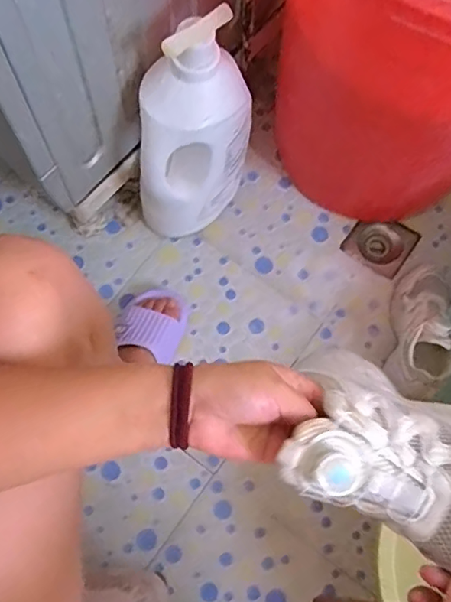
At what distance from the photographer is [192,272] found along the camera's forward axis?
0.88 metres

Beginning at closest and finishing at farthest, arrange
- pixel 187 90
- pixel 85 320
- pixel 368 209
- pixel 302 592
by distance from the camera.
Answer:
pixel 85 320
pixel 187 90
pixel 302 592
pixel 368 209

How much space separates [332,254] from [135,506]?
0.51 m

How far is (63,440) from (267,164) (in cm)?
73.2

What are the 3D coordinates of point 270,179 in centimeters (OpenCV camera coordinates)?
(7.7, -21.0, 94.3)

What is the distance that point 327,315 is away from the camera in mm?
864

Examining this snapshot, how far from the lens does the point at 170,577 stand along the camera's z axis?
72.8cm

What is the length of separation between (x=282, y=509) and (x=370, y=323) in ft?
1.06

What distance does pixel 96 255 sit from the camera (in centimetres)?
88.4

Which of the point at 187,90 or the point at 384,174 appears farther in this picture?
the point at 384,174

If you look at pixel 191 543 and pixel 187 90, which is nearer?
pixel 187 90

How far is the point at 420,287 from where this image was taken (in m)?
0.83

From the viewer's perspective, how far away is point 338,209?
0.92 metres

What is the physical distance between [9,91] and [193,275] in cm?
41.1

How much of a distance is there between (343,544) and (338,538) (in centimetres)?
1.0

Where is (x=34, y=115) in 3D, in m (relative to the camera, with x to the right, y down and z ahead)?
(-0.217, -0.207, 0.593)

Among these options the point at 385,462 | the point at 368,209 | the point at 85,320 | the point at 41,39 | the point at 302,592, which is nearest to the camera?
the point at 385,462

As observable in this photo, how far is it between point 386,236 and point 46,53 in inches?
24.01

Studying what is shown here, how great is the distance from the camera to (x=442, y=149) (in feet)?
2.25

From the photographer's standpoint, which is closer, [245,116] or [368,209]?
[245,116]

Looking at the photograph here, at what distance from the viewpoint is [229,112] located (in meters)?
0.69

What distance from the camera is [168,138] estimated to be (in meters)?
0.70

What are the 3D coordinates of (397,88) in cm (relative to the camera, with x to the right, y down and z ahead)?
(19.5, -24.0, 63.2)
